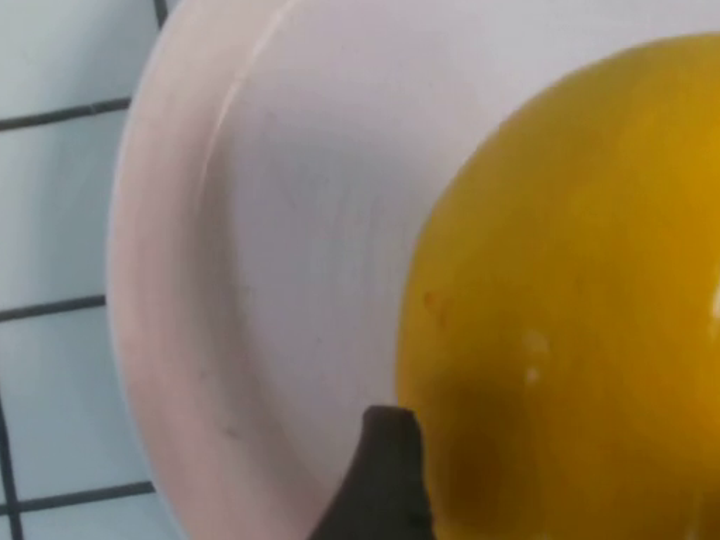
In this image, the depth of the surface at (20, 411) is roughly 0.177 m.
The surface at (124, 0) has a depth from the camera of 0.184 m.
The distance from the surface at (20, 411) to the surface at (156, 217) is 0.052 m.
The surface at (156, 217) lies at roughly 0.167 m from the camera.
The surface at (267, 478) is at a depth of 0.167 m.
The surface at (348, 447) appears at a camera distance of 0.173 m.
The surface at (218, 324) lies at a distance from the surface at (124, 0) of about 0.073 m.
